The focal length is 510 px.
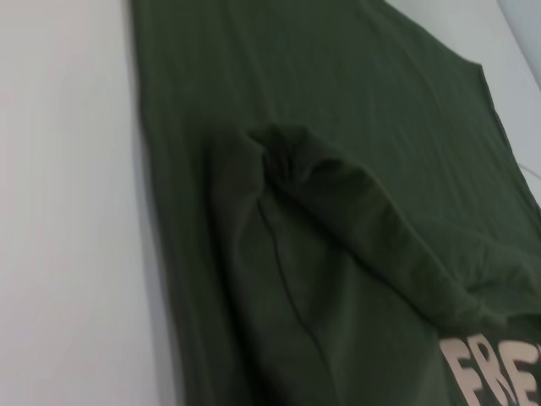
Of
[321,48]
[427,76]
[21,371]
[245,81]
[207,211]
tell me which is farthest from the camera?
[427,76]

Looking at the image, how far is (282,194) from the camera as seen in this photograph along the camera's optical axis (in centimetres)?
25.3

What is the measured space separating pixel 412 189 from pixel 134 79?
0.23 m

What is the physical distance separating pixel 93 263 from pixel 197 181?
6.7cm

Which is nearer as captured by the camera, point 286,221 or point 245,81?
point 286,221

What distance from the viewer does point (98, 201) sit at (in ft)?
0.65

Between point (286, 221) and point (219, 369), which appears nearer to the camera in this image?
point (219, 369)

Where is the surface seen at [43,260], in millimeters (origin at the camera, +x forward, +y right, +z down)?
(175, -74, 18)

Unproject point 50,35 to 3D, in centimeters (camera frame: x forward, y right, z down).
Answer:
(22.0, -9.1, -7.2)

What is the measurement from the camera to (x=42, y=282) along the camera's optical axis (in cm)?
17.1

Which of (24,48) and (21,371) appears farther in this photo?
(24,48)

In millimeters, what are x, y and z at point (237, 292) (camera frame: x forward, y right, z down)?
(216, -11, 36)

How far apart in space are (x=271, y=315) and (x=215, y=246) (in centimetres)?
3.9

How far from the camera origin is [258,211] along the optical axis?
9.35 inches

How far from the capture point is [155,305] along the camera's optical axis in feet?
0.64

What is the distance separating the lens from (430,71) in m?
0.54

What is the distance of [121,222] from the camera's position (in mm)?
202

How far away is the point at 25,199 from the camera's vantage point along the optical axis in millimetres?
181

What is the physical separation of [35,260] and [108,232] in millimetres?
30

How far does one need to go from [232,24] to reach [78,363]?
0.22m

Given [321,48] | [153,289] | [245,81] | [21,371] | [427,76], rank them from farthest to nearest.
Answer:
[427,76] → [321,48] → [245,81] → [153,289] → [21,371]

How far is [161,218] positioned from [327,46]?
0.24 m

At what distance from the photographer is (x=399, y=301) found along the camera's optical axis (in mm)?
282
